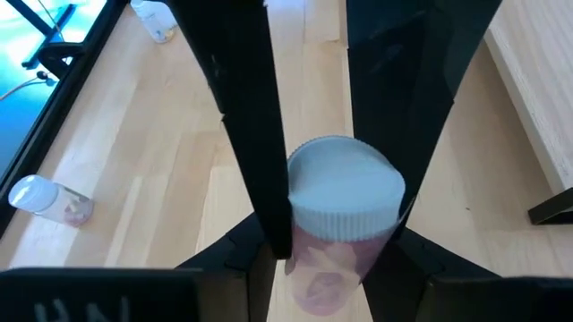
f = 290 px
Query: If image x increased to the left instead, would the x of the white-capped bottle near (x=38, y=196) minus the x of the pink bottle near (x=345, y=180) be positive or negative?
Result: positive
Query: Flicking between left and right images of a stereo camera here, which would appear to jump less: the pink bottle near (x=345, y=180) or the white-capped bottle near (x=38, y=196)?
Result: the white-capped bottle
Query: With fake shallow focus locked on the nearest part of the scene, which of the white-capped bottle near (x=38, y=196) or the pink bottle near (x=345, y=180) would look crisper?
Result: the pink bottle
Query: If the white-capped bottle near (x=38, y=196) were pushed to the right in the image, would it end up nearer the photo's centre?
Result: yes
